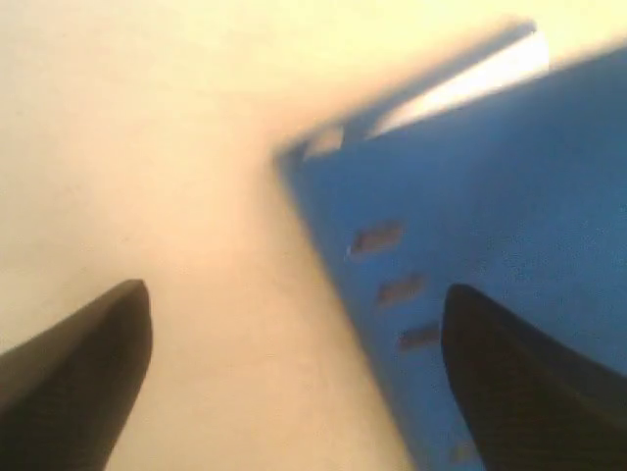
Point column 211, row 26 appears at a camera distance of 14.4 centimetres.
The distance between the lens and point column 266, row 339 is 15.4 centimetres.
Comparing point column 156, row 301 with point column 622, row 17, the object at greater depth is point column 622, row 17.
